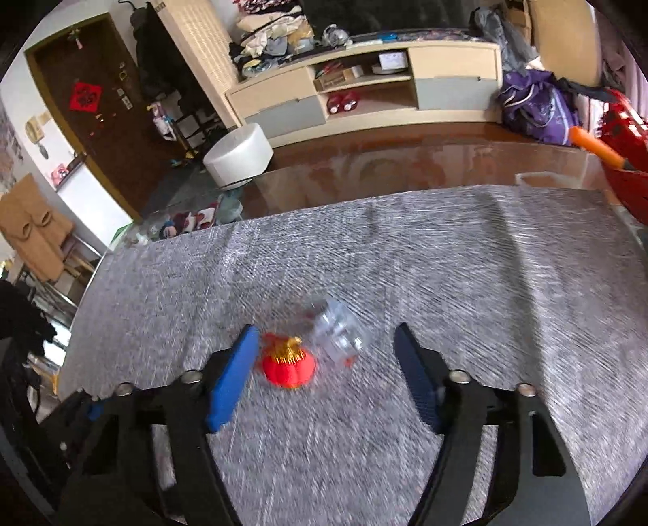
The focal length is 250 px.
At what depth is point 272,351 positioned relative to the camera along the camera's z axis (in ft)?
0.55

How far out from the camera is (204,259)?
29.8cm

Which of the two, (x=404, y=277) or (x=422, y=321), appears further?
(x=404, y=277)

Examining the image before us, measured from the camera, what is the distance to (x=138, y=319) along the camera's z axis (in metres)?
0.28

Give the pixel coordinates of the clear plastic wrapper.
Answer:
(338, 336)

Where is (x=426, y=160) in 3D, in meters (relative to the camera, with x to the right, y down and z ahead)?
(0.134, -0.139, 0.286)

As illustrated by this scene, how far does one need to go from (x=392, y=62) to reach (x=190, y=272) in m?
1.27

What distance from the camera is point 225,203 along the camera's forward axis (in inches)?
14.72

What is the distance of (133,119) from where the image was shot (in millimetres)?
1422

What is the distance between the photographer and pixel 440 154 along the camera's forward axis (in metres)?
0.29

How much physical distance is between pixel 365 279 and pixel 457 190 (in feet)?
0.47

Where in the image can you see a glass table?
(405, 166)

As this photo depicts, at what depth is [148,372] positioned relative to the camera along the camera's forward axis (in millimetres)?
220

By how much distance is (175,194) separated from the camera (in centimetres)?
154.4

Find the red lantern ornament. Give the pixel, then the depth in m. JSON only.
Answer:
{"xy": [288, 366], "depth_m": 0.156}

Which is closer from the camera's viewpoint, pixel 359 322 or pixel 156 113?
pixel 359 322

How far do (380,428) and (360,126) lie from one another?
54.56 inches

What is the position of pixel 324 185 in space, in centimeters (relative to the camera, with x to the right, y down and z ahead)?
(0.0, -10.3, 31.0)

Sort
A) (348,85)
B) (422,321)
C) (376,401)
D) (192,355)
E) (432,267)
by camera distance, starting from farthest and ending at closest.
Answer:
(348,85) > (192,355) > (432,267) > (422,321) > (376,401)

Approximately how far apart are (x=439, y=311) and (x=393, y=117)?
128.1 cm
